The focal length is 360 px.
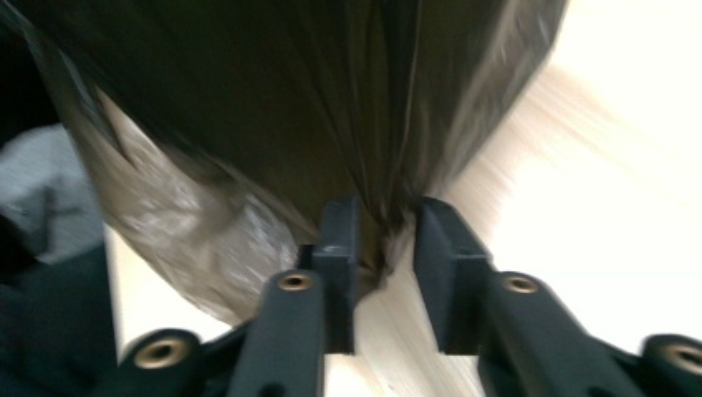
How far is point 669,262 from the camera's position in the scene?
167 mm

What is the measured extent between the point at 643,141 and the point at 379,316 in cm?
18.7

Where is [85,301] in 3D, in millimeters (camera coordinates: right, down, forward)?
(-210, 82, 283)

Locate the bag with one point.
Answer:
(290,91)

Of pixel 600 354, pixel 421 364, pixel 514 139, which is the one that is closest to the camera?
pixel 600 354

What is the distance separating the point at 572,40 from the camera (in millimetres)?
278

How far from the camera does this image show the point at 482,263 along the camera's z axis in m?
0.073

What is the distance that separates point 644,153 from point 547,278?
10.6 cm

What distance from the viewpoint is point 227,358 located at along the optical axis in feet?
0.200

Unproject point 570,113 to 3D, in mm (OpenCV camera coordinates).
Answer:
(143, -55, 232)

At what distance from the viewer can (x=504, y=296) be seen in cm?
6.4

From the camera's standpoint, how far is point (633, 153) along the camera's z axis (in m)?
0.207

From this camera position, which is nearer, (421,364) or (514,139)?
(421,364)

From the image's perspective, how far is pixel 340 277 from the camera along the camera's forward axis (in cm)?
7.5

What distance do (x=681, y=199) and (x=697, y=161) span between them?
0.031 meters

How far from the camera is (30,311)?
280 mm

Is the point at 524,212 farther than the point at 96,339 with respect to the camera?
No

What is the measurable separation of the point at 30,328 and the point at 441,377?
0.307 meters
